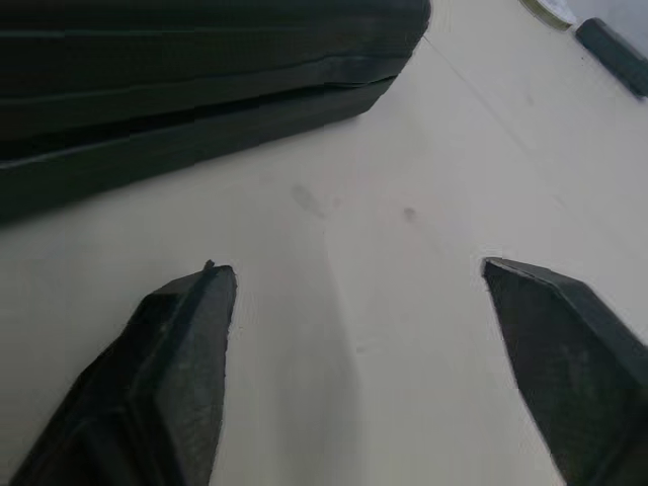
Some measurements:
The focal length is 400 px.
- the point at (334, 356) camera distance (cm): 12.7
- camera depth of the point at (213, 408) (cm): 7.4
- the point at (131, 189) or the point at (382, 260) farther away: point at (382, 260)
